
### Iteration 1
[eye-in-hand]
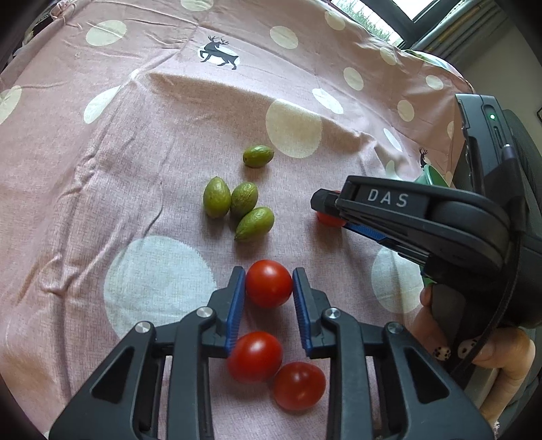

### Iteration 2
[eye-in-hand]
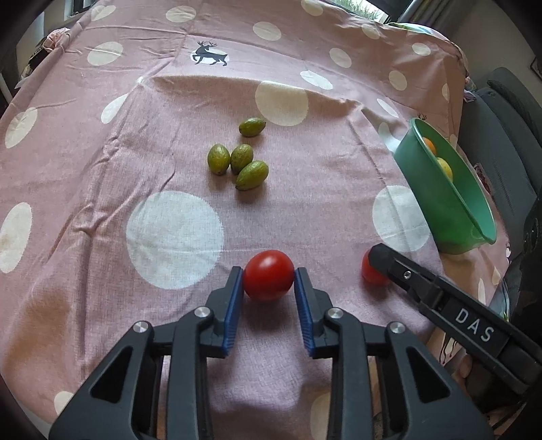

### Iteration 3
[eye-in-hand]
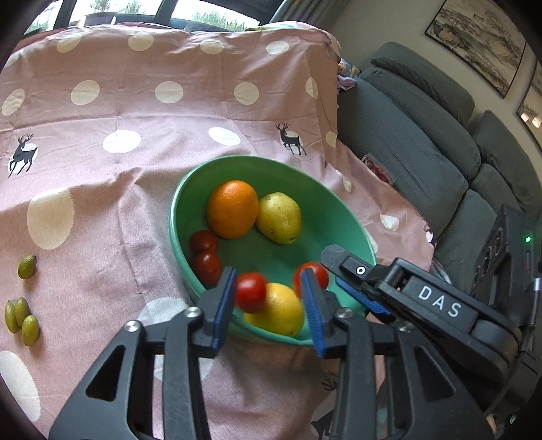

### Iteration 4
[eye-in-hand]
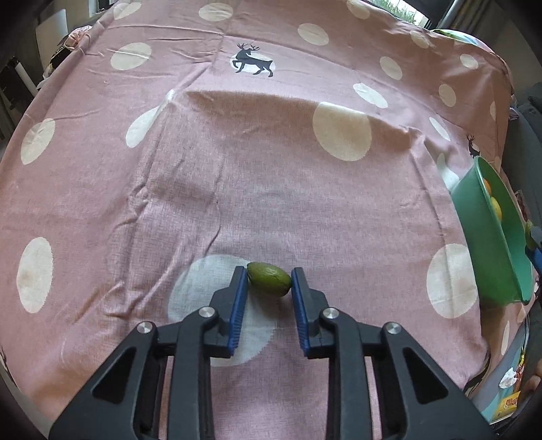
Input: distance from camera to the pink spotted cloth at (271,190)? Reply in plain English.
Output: Seen from the camera, the pink spotted cloth at (271,190) lies at a depth of 0.154 m.
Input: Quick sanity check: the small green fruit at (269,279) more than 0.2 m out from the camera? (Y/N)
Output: N
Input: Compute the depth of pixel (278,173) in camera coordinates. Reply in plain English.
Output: The picture puts pixel (278,173) at a depth of 0.161 m.
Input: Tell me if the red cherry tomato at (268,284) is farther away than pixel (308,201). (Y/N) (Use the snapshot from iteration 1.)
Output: N
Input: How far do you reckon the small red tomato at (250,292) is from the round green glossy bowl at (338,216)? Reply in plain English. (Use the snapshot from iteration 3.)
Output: Taking depth into account, the small red tomato at (250,292) and the round green glossy bowl at (338,216) are 0.159 m apart.
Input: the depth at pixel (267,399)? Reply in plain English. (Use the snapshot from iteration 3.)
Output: The z-distance from the camera to pixel (267,399) is 0.109 m.
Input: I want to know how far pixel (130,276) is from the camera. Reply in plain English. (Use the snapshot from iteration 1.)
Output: The distance between the camera and pixel (130,276) comes out to 0.089 m.
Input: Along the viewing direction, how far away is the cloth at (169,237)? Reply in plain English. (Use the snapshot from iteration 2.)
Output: The distance from the camera to the cloth at (169,237) is 0.123 m.
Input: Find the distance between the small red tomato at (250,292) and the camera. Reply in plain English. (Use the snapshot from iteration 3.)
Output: The small red tomato at (250,292) sits 0.136 m from the camera.
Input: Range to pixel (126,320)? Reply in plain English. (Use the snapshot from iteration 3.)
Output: From the lens, pixel (126,320) is about 0.121 m away.
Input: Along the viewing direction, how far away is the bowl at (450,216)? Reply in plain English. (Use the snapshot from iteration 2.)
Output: The bowl at (450,216) has a depth from the camera of 0.152 m.
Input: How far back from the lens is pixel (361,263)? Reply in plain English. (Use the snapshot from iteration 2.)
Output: The estimated depth of pixel (361,263) from the camera is 0.157 m.
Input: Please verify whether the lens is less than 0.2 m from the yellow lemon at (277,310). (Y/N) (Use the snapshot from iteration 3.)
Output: Y
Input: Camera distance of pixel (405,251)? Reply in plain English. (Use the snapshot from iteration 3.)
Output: Pixel (405,251) has a depth from the camera of 0.452 m.
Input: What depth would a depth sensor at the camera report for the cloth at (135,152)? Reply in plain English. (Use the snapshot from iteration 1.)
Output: From the lens, the cloth at (135,152) is about 0.110 m away.
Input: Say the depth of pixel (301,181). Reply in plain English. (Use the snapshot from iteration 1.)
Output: From where the picture was taken, pixel (301,181) is about 0.186 m away.
